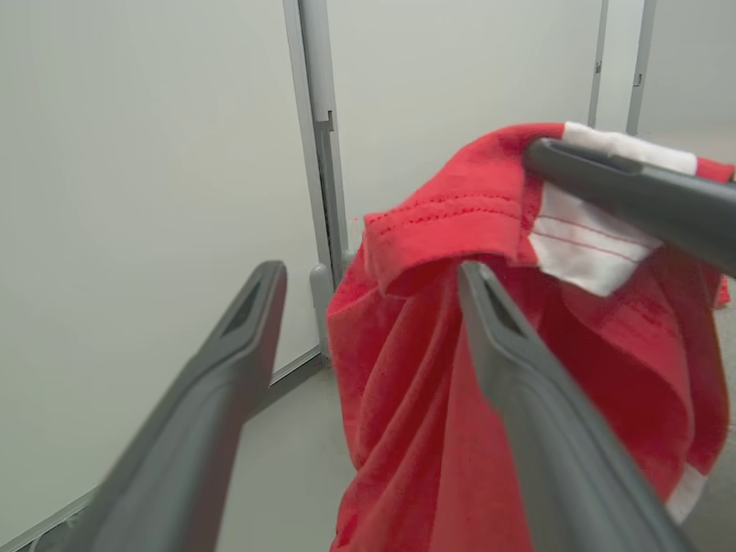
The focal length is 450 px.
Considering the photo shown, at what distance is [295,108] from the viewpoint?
0.685 m

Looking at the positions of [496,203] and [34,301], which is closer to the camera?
[496,203]

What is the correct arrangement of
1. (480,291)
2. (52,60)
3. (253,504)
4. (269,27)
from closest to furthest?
1. (480,291)
2. (52,60)
3. (269,27)
4. (253,504)

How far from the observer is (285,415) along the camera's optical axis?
2.763 feet

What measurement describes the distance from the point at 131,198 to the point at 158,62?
0.559 feet

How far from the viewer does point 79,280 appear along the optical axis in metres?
0.555

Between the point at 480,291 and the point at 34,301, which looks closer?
the point at 480,291

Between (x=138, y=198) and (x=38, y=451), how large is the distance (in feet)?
1.130

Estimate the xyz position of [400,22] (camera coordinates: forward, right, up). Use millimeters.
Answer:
(762, 57, 452)

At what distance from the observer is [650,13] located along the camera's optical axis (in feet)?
3.619

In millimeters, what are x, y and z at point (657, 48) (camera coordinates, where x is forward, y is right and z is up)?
(1127, 788, 619)

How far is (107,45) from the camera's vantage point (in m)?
0.493

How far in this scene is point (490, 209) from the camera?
4.48 inches

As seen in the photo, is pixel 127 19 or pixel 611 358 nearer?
pixel 611 358

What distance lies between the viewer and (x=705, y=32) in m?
1.021

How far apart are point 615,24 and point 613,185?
143.7 cm

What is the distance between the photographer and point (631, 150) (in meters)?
0.119

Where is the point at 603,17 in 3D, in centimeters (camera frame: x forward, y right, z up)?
(121.8, 69.0, 75.5)

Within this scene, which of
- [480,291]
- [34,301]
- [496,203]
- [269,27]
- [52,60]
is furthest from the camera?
[269,27]

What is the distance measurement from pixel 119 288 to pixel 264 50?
0.380 m

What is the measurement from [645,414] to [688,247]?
0.056 meters

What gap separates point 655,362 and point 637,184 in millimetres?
50

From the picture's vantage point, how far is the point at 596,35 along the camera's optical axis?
1.265 metres
